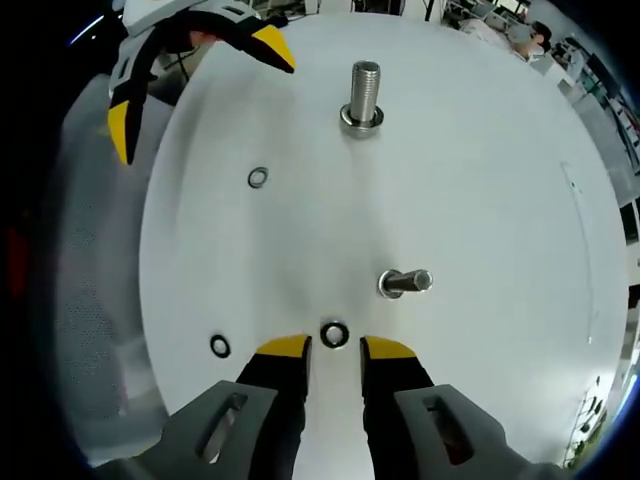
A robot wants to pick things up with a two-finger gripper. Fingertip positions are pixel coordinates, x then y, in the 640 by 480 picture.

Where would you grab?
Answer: [[393, 328], [406, 237]]

